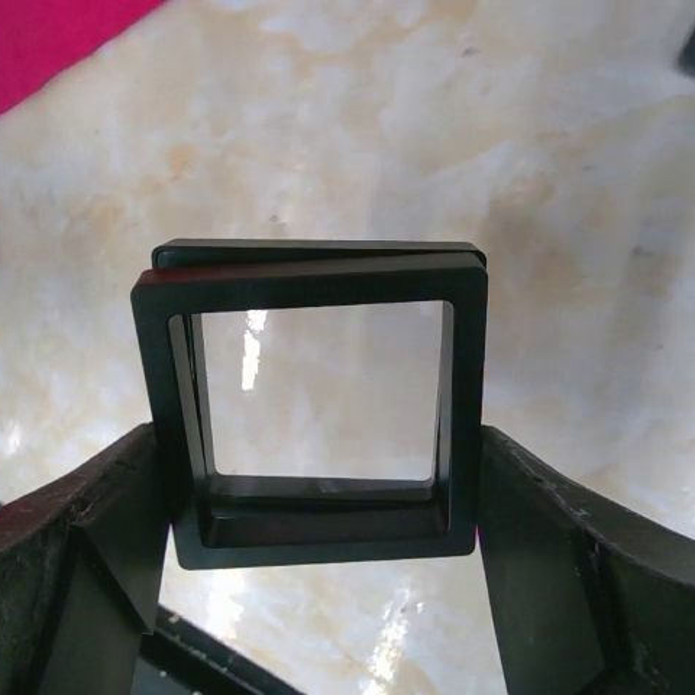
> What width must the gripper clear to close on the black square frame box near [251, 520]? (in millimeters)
68 millimeters
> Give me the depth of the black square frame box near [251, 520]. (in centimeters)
14.6 centimeters
